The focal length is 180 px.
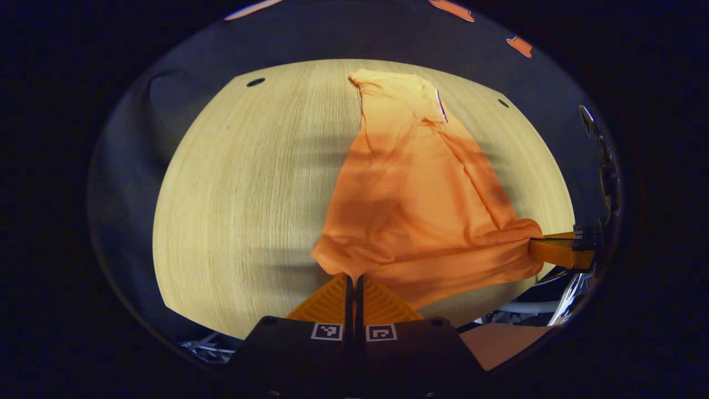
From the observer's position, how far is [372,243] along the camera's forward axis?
0.19m

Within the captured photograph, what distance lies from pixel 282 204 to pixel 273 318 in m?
0.17

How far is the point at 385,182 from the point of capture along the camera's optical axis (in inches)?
8.54

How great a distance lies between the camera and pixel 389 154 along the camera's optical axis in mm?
236

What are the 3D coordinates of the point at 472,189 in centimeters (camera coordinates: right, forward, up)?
(17.3, 22.0, 2.5)

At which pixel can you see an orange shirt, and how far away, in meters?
(415, 205), 0.205 meters

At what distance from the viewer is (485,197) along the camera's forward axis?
21.1 centimetres

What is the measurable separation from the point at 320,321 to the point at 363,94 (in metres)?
0.39

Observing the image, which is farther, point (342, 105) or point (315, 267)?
point (342, 105)

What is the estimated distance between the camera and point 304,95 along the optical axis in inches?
12.11

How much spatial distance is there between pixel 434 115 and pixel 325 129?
20.4cm

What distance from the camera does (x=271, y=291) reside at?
0.562 ft

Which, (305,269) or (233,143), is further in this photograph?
(233,143)

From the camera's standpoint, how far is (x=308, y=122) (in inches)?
10.58

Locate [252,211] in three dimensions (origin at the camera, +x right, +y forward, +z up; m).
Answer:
(-0.136, 0.207, -0.011)

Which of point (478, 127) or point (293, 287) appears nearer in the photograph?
point (293, 287)

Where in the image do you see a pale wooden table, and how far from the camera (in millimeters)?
(243, 188), 219 millimeters

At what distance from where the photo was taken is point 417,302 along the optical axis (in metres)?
0.16

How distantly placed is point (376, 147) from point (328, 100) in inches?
6.85
